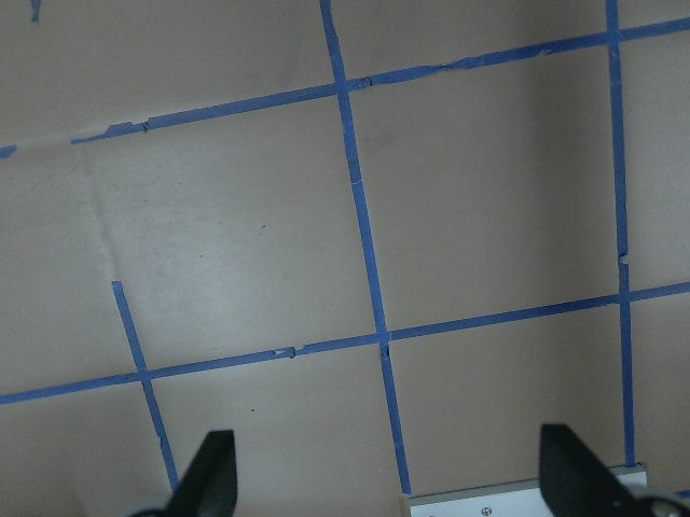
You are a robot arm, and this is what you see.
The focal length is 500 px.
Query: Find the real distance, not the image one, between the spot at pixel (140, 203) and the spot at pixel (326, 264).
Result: 185mm
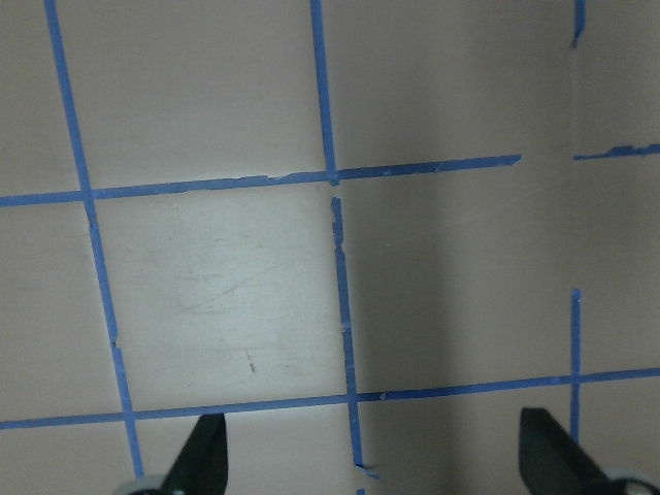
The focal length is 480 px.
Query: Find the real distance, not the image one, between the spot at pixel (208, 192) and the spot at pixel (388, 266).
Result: 196mm
